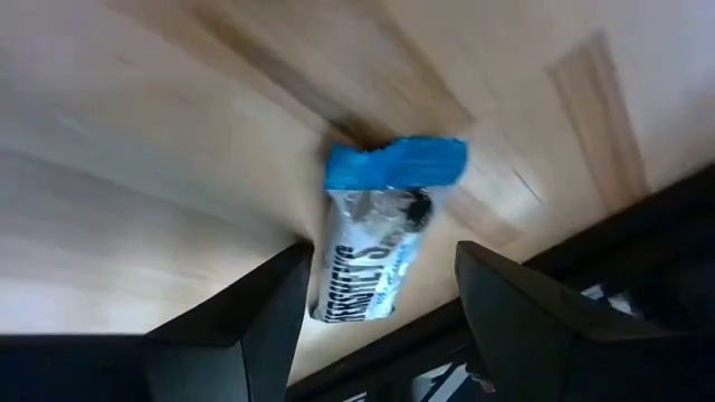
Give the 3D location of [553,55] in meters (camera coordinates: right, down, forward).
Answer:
(0.037, -0.027, 0.068)

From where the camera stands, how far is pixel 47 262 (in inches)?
3.07

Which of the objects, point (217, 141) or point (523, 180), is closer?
point (217, 141)

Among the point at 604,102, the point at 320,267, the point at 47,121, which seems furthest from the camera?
the point at 320,267

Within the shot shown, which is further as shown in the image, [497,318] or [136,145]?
[497,318]

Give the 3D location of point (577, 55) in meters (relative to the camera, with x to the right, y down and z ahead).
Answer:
(0.042, -0.027, 0.069)

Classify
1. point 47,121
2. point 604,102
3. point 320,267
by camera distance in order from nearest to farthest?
point 47,121 → point 604,102 → point 320,267

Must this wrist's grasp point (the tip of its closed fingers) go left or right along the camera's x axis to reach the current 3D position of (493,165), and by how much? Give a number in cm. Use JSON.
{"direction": "right", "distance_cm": 2.3}

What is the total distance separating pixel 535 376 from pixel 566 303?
16mm

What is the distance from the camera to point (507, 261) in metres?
0.09

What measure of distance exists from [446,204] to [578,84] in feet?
0.14

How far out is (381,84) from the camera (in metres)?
0.06

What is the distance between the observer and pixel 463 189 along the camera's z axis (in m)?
0.10

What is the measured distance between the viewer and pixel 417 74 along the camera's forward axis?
6.4 centimetres

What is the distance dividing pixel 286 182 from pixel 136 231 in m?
0.03

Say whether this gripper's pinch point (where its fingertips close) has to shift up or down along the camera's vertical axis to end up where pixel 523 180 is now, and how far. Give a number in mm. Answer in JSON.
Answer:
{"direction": "up", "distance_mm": 23}

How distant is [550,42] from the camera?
0.07 m

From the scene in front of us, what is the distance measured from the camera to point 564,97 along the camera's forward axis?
0.08 meters

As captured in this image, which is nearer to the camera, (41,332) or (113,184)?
(113,184)

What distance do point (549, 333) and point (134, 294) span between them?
98mm

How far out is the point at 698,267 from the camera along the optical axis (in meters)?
0.12

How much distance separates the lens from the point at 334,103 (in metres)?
0.06

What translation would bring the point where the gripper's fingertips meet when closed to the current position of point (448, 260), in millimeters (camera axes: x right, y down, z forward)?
(21, 3, 16)

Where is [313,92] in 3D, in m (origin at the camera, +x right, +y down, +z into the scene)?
(-0.007, -0.018, 0.062)

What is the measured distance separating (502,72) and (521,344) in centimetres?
5.5

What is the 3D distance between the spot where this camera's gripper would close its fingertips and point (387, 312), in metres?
0.03

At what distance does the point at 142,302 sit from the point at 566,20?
118 mm
